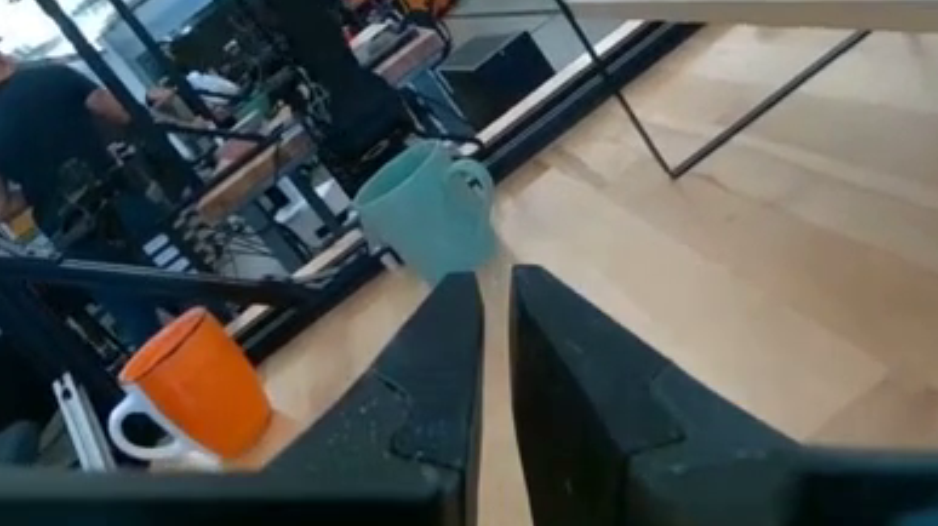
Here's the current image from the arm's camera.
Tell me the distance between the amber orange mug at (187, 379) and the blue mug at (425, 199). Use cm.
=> I'd say 23 cm.
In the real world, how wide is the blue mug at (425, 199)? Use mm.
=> Around 120 mm, I'd say.
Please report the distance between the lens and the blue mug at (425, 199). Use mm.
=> Roughly 607 mm.
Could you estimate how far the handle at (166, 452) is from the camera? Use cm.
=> The depth is 63 cm.
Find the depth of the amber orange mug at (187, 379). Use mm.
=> About 595 mm from the camera.
